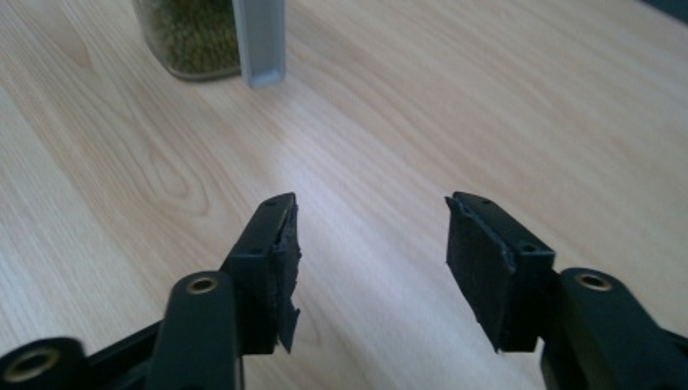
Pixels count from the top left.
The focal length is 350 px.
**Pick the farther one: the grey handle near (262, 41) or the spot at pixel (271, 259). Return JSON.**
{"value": "grey handle near (262, 41)"}

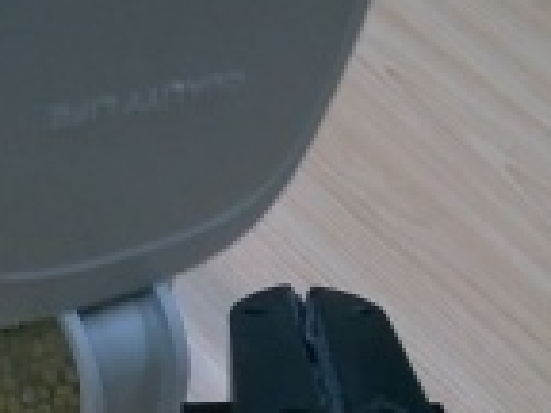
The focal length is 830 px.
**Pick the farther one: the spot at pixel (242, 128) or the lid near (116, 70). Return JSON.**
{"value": "spot at pixel (242, 128)"}

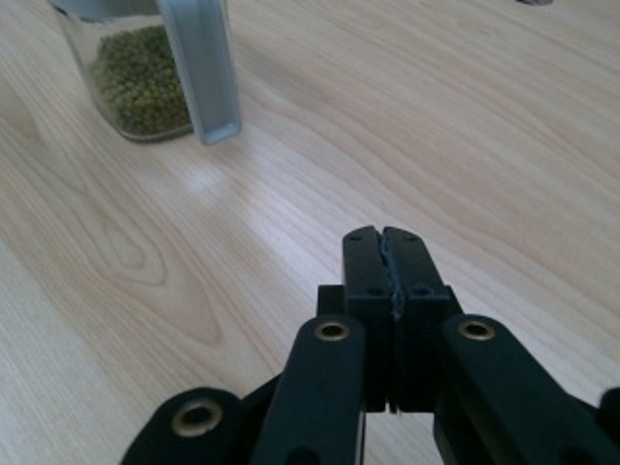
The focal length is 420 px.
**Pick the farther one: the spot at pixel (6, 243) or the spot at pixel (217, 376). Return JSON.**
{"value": "spot at pixel (6, 243)"}

